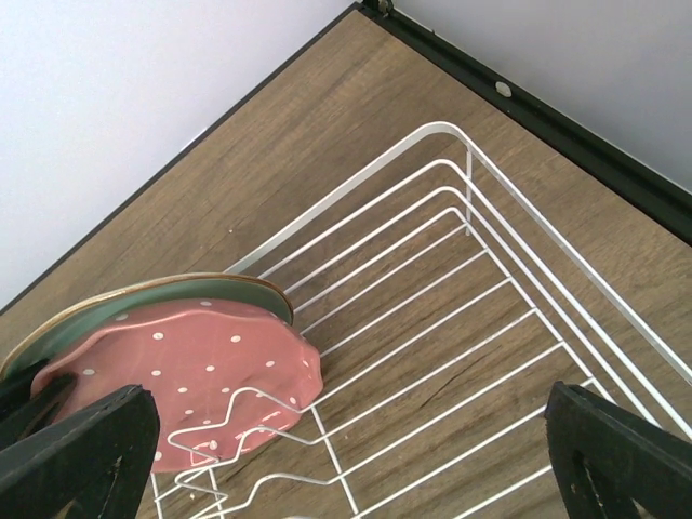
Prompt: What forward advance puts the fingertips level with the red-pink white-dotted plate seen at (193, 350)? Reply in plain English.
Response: Approximately 154 millimetres.

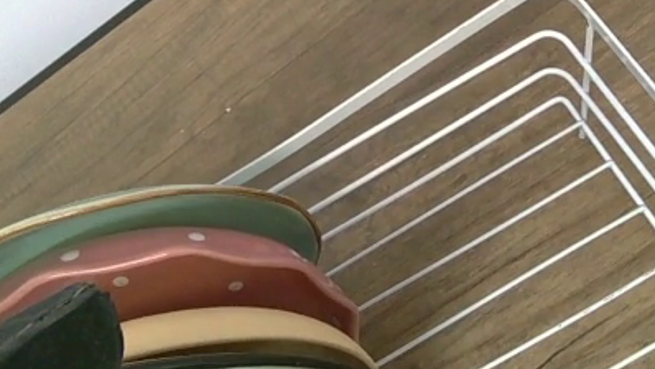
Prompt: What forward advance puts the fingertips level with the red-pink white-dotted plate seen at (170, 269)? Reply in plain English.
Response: Approximately 121 millimetres.

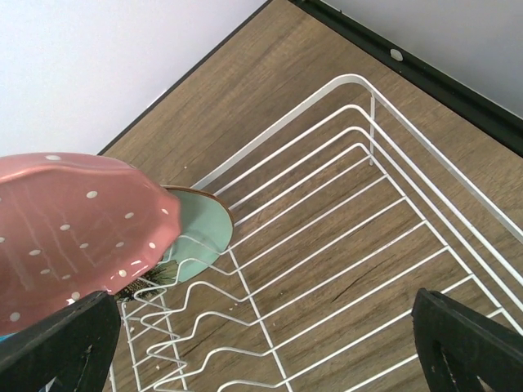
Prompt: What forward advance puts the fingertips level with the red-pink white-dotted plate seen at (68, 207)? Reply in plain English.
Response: Approximately 93 millimetres.

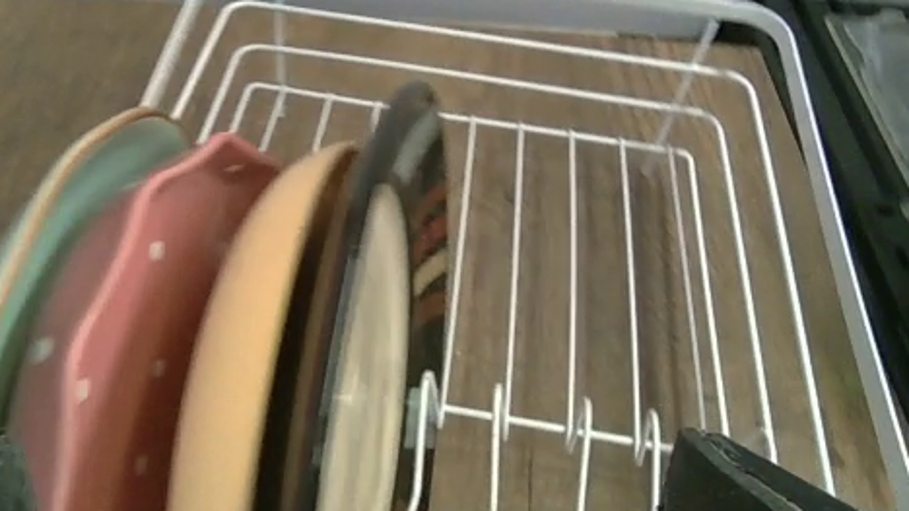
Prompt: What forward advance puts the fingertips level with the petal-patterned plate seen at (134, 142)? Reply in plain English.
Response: Approximately 151 millimetres.

